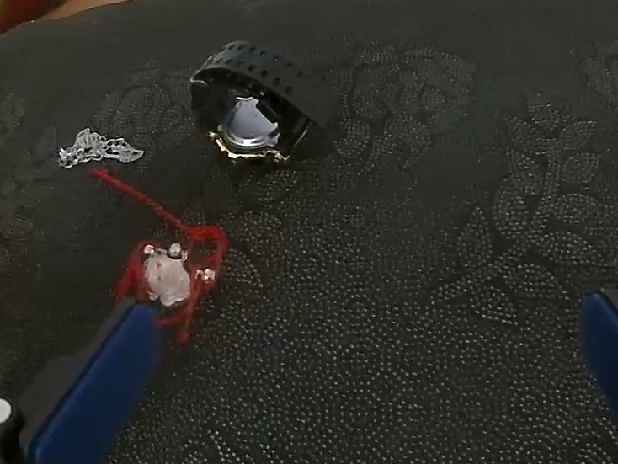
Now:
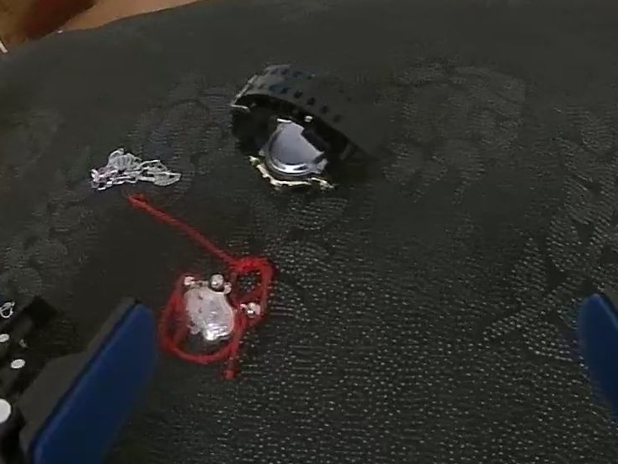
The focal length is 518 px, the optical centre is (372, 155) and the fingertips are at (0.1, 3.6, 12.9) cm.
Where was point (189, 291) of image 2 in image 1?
[149, 259]
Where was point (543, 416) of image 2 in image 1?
[490, 378]
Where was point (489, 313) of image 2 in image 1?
[435, 278]
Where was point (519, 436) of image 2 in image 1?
[466, 398]
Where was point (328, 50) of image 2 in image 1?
[286, 34]
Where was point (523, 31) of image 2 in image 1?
[474, 16]
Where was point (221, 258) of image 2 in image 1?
[178, 227]
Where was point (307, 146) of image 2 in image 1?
[263, 119]
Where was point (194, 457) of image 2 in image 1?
[149, 419]
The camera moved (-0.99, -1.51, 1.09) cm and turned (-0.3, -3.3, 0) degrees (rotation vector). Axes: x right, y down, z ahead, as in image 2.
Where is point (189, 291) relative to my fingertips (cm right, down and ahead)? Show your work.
In image 1: (149, 259)
Lens distortion: noticeable, but triangulation still works here
Without the rotation = (149, 259) rotated by (0.3, 3.3, 0) degrees = (184, 254)
Parallax in y = 254 − 291 = -37 px
Pixels from centre = 254 − 155 = 99 px
Depth = (focal length × move down − pixels from centre × move ahead) ÷ parallax = (518 × (-1.51) − 99 × 1.09) ÷ (-37) = (-782.18 − 107.91) ÷ (-37) = -890.09 ÷ (-37) = 24.1 cm
Right of the camera ≈ -9.1 cm
Down from the camera ≈ 6.8 cm
Offset = (right, down, depth) − fingertips = (-9.1, 6.8, 24.1) − (0.1, 3.6, 12.9) = (-9.2, 3.2, 11.2) cm
If I closed now, would that point be between the fingertips? no
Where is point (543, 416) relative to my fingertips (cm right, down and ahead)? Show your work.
In image 1: (490, 378)
Lens distortion: too large to triangulate
Estimated depth ≈ 18.5 cm
Right of the camera ≈ 7.0 cm
Down from the camera ≈ 10.7 cm
Offset = (right, down, depth) − fingertips = (7.0, 10.7, 18.5) − (0.1, 3.6, 12.9) = (6.9, 7.1, 5.6) cm
If I closed now, would that point be between the fingertips? no
